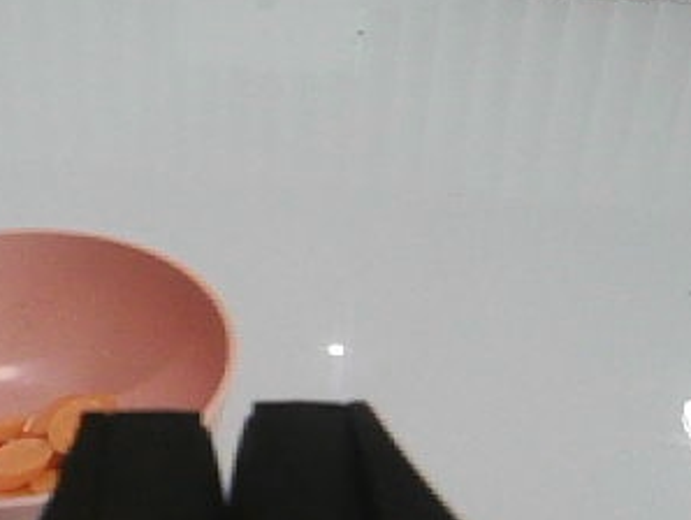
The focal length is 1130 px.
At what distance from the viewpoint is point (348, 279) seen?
471mm

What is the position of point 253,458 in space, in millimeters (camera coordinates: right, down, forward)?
(-9, 19, 111)

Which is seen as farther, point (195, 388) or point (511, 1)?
point (511, 1)

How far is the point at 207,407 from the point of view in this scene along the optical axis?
1.028 ft

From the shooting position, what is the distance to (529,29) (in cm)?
73.7

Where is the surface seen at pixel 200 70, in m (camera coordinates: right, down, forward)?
(-0.084, -0.110, 0.653)

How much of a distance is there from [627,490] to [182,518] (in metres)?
0.303

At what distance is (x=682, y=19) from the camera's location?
2.505ft

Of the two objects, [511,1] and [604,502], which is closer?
[604,502]

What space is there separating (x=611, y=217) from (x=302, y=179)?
0.141 m

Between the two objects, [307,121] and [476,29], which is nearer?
[307,121]

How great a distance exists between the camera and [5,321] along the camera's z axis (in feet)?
1.265

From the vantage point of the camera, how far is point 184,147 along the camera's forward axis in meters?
0.566

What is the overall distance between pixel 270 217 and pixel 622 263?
0.151 metres

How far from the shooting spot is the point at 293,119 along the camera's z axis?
0.601 meters

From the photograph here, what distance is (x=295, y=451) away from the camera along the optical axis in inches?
4.40

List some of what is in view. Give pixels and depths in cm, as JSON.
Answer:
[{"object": "bowl", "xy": [1, 374], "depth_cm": 38.3}]

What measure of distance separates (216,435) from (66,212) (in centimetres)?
18.9
